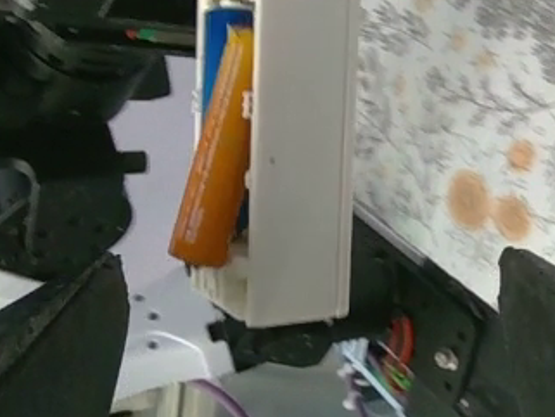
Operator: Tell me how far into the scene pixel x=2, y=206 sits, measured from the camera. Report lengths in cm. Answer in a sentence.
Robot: Along the camera's viewing axis, pixel x=2, y=206 is 31.2 centimetres out.
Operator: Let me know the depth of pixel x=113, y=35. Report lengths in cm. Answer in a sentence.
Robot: The range from the camera to pixel x=113, y=35 is 19.3 centimetres.
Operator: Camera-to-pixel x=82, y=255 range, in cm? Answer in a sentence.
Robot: Seen from the camera, pixel x=82, y=255 lies at a depth of 33.2 centimetres.
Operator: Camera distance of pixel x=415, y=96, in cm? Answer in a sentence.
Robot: Relative to the camera, pixel x=415, y=96 sits at a depth of 52.7 centimetres.
